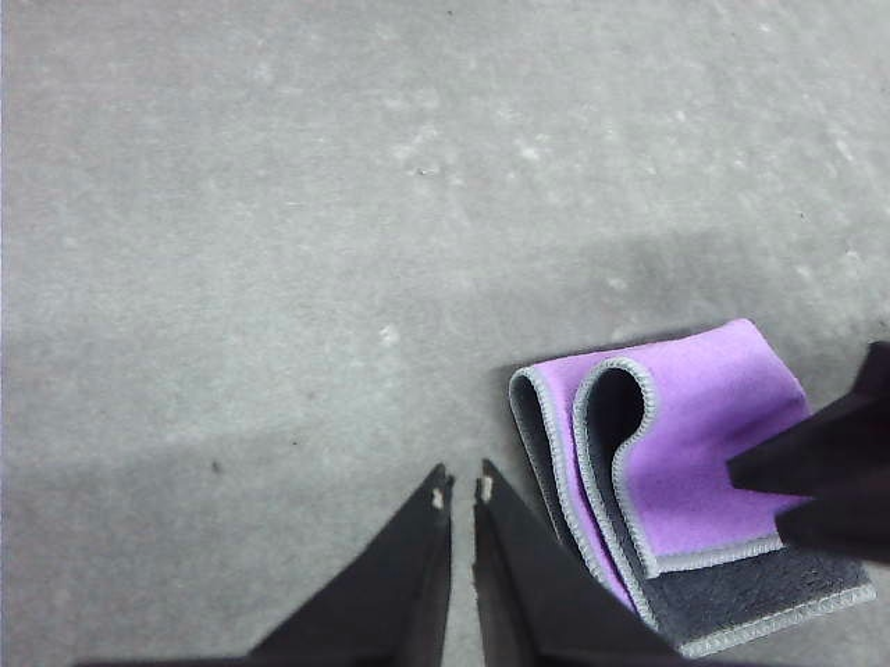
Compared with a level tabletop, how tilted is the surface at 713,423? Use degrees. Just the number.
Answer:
54
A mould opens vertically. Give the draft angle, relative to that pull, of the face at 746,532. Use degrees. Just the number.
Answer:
63
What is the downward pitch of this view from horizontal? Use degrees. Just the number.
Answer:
58
